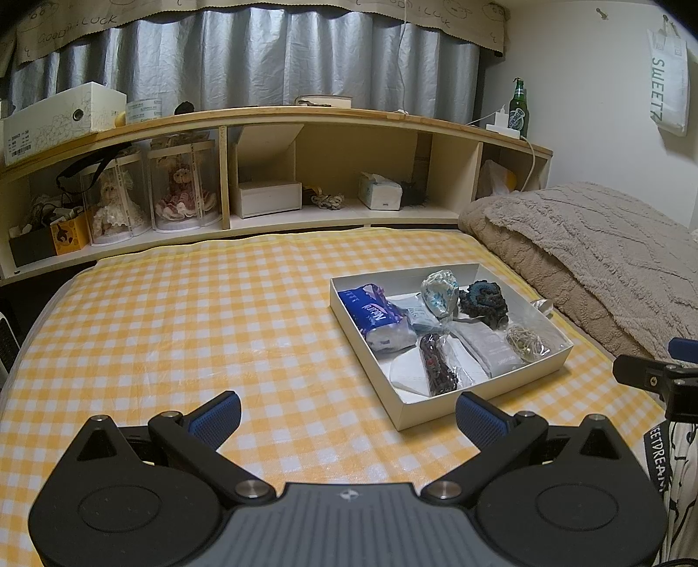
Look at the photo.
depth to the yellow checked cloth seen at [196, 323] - 468 mm.
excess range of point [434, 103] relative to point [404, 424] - 600 mm.
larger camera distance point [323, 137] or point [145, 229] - Point [323, 137].
